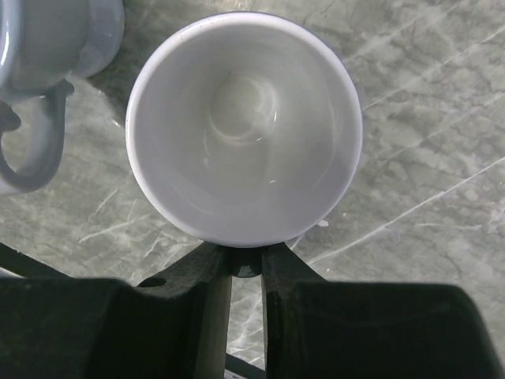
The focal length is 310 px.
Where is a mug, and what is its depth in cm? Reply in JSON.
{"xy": [245, 124], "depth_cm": 16.5}
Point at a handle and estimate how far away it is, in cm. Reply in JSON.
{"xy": [41, 163], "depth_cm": 12.0}
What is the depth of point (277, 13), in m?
0.16
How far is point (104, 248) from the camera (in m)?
0.21
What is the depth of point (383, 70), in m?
0.17
